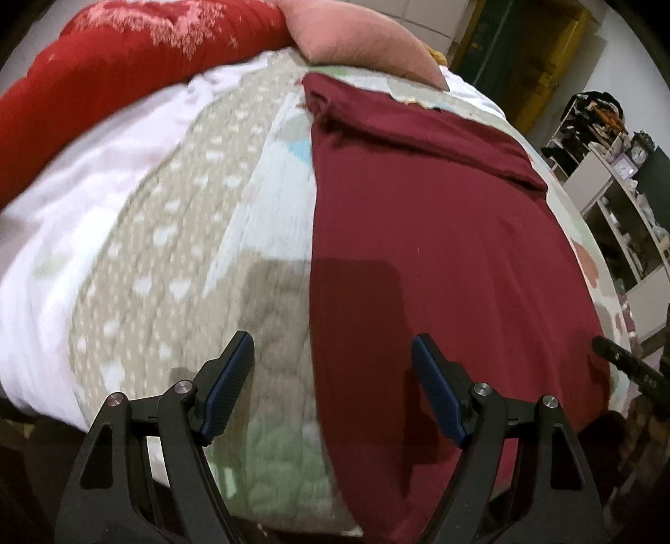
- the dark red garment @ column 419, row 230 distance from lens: 19 centimetres
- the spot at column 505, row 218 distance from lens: 23 centimetres
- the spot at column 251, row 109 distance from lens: 26 centimetres
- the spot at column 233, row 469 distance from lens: 9 centimetres
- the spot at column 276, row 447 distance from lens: 10 centimetres
